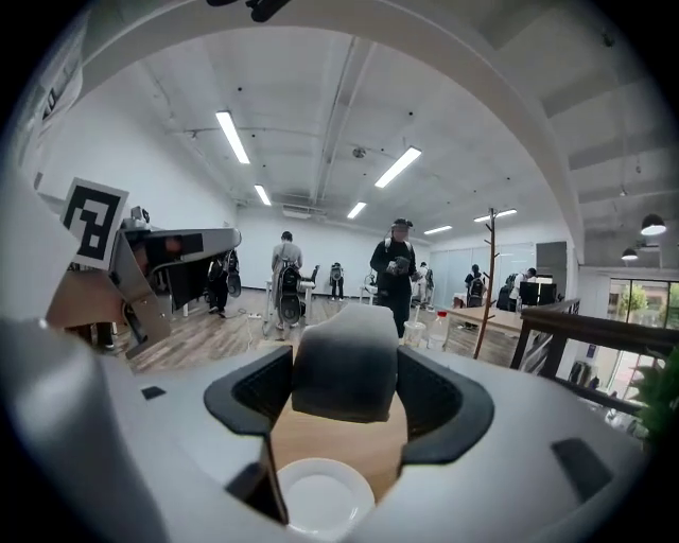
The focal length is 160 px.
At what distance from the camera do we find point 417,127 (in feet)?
7.03

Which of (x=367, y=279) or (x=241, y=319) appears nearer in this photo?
(x=241, y=319)

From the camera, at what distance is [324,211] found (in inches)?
225.29

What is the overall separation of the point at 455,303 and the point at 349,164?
5497mm

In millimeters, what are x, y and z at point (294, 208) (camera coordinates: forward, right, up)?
(5441, -1729, 2215)

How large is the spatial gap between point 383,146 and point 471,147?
1.82 m

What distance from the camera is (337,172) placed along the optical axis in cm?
390.6

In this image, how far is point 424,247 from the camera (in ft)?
21.70

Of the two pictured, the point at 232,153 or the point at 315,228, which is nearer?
the point at 232,153

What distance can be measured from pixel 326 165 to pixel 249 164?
195.0 centimetres

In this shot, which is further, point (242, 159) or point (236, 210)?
point (236, 210)

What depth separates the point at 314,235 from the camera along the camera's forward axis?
20.392 feet

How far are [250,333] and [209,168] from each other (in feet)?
13.98

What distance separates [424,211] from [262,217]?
6.24 metres

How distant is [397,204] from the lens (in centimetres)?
538.4

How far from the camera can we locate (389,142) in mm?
2662

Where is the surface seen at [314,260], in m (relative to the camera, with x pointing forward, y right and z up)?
(6.288, -1.106, 0.376)

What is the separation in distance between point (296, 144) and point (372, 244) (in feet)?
16.30

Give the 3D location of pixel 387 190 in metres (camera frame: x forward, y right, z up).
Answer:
(4.562, 1.396, 2.455)

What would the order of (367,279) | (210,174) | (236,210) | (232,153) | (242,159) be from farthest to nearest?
(367,279), (236,210), (210,174), (232,153), (242,159)

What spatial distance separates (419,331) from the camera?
2.299 feet

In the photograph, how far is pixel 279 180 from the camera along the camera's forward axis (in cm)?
416.2

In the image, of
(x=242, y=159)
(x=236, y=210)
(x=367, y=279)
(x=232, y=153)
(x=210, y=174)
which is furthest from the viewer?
(x=367, y=279)
